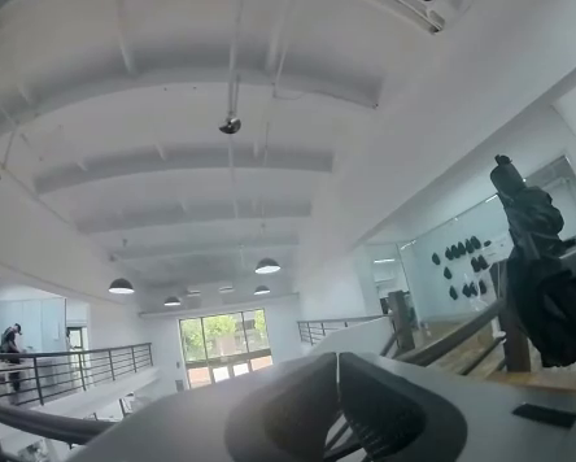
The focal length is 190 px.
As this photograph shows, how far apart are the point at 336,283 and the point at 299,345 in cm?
373.7

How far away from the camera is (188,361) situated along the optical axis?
5874 mm

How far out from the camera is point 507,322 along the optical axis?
0.648m

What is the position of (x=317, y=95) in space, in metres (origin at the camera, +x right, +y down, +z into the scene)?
(0.253, -1.473, 1.938)

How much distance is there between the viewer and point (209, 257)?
216.78 inches

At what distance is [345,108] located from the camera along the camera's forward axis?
2089 millimetres

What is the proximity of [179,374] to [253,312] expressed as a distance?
3.537 m

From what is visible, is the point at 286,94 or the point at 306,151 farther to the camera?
the point at 306,151

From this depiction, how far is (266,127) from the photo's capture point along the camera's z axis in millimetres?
2512

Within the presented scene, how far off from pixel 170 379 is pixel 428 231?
29.346 feet

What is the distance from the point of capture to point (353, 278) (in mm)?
3162

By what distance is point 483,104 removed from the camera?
867 millimetres

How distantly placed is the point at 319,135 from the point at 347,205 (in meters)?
1.102

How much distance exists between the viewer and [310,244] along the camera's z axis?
14.870ft

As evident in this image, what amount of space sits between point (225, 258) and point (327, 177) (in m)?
3.758

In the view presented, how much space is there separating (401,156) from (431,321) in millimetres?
3001

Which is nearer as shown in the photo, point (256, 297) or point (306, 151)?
point (306, 151)

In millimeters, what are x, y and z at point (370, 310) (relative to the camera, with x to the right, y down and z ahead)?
(1323, 1308, 2835)

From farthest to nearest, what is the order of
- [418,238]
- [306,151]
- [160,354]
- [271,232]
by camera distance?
[160,354] > [271,232] > [418,238] > [306,151]

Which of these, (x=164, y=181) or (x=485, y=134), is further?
(x=164, y=181)

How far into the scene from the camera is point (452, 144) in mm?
1178

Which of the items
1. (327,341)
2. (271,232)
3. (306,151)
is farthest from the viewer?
(271,232)

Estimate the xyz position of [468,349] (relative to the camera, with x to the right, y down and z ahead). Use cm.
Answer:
(272.7, 179.9, 185.4)
